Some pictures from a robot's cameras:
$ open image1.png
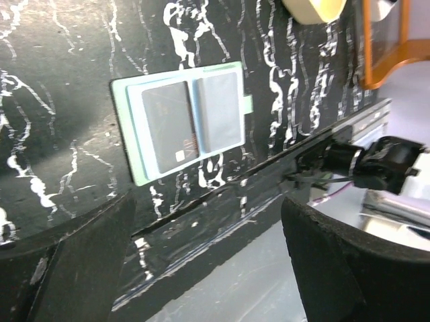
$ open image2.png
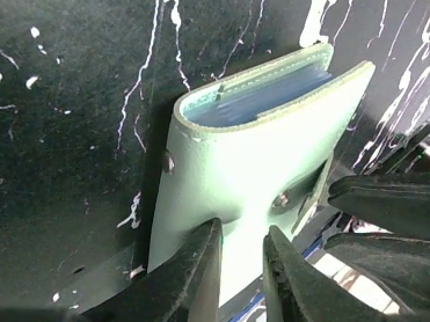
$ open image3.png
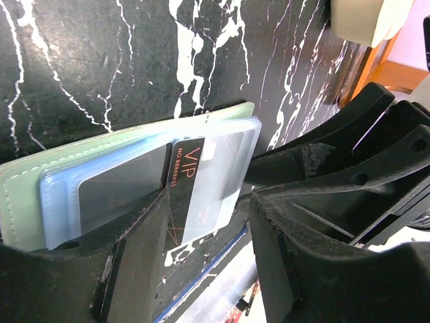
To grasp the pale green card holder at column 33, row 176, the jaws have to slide left.
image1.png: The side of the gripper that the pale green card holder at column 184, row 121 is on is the left.
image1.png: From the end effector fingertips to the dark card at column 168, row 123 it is 5 inches.
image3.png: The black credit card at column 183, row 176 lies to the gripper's left.
